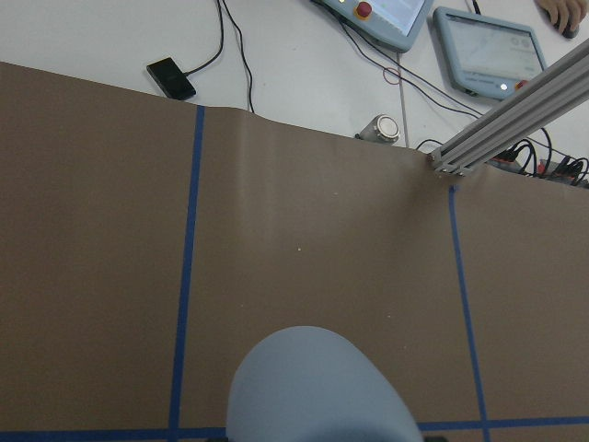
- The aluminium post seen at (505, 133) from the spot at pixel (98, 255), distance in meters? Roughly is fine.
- Around 0.54 m.
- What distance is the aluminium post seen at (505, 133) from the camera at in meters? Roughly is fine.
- Around 0.59 m.
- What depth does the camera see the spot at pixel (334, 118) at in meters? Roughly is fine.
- Around 0.72 m.
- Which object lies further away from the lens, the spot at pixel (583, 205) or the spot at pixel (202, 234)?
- The spot at pixel (583, 205).
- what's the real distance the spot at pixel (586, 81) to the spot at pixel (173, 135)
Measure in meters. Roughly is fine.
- Around 0.49 m.
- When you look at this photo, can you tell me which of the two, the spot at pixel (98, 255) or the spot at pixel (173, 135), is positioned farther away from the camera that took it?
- The spot at pixel (173, 135).
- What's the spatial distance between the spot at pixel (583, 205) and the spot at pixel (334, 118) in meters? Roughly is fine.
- Around 0.49 m.
